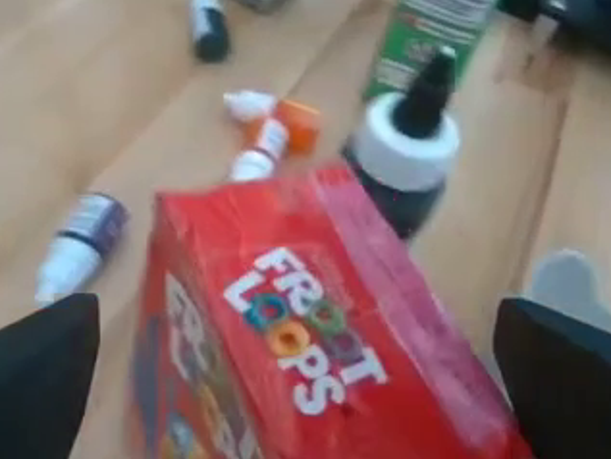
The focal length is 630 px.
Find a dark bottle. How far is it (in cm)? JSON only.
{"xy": [401, 149], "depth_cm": 17.4}
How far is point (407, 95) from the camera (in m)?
0.172
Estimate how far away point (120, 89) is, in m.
0.311
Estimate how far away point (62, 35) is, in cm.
33.1
